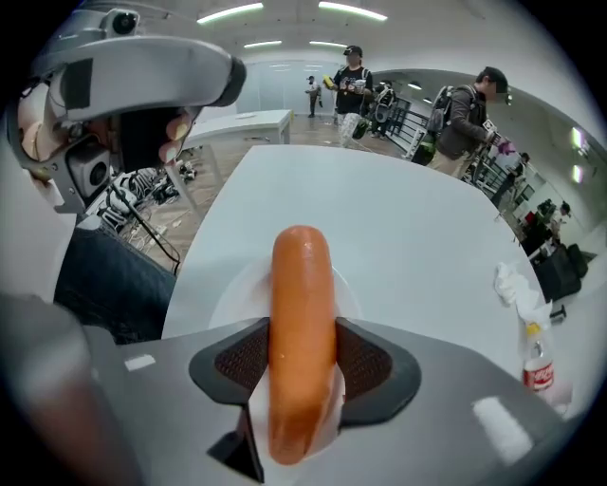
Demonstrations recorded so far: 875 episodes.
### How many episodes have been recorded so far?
875 episodes

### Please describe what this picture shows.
A gripper holds a sausage over a white plate on a white table, while several people stand in a brightly lit room in the background.

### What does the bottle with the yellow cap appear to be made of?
Clear plastic

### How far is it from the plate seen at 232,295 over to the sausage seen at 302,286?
The distance is about 7.8 centimeters.

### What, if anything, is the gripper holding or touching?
The gripper is holding a sausage between its two black jaws.

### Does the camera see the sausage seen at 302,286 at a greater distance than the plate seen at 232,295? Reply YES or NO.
NO.

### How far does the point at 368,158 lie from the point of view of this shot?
Depth: 33.3 centimeters.

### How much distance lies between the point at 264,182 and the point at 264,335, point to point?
23.6 centimeters

